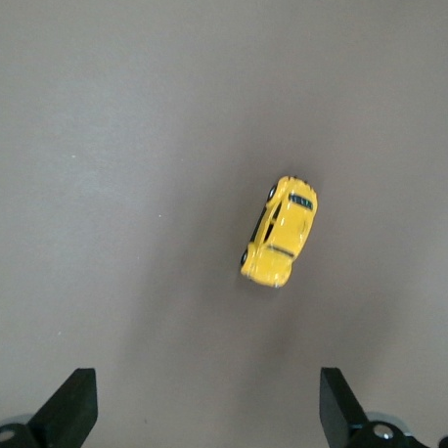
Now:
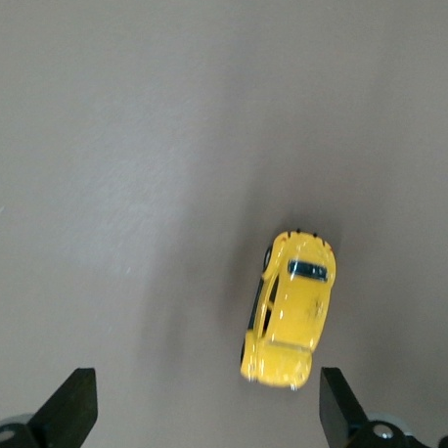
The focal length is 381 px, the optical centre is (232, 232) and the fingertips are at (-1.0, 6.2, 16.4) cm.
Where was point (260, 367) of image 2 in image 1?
[256, 268]
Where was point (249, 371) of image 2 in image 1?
[248, 270]
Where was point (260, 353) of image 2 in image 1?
[259, 256]
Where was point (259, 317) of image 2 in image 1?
[261, 232]
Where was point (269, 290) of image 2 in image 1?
[272, 212]
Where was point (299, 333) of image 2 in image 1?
[290, 241]
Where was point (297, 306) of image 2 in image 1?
[292, 221]
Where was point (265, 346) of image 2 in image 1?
[264, 250]
